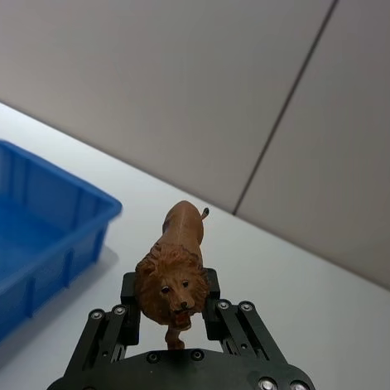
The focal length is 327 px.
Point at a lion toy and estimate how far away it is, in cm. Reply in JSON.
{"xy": [177, 266], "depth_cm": 14.6}
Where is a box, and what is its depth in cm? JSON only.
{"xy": [22, 248], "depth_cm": 33.7}
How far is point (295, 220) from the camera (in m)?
0.501
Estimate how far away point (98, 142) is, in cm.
60.3
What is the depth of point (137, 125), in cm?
56.0
